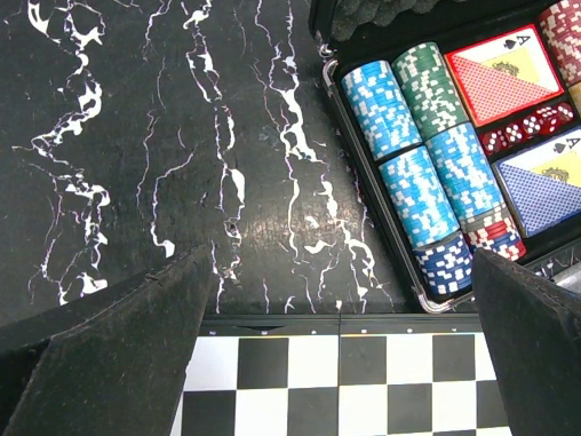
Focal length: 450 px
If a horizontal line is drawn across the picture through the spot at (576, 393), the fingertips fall above it.
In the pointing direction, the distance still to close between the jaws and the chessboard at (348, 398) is 18 millimeters.
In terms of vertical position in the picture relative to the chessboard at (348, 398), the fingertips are further up.
